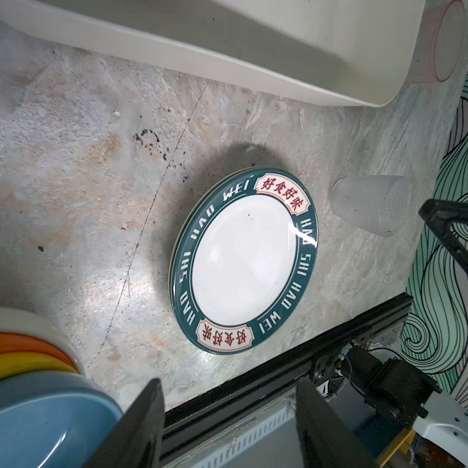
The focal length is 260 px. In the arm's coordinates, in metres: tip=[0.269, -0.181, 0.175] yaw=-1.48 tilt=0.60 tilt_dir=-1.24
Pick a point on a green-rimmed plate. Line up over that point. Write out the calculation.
Green-rimmed plate: pixel (245, 263)
Spot straight below the gripper: (116, 248)
Error right in the picture ≈ 0.140 m
Error up in the picture ≈ -0.047 m
Picture right, in the arm's axes = (cos(yaw), sin(yaw)) = (cos(-1.48), sin(-1.48)) = (0.091, -0.996)
Picture up, in the arm's axes = (-sin(yaw), cos(yaw)) = (0.996, 0.091)
Move = error right · picture right + error up · picture up = 0.140 · (0.091, -0.996) + (-0.047) · (0.996, 0.091) = (-0.034, -0.144) m
Target = tip + move = (0.269, -0.181) + (-0.034, -0.144) = (0.235, -0.325) m
Length of the move = √((-0.034)² + (-0.144)²) = 0.148 m
Already lined up (within 0.02 m)? 0.148 ≥ 0.02, so no
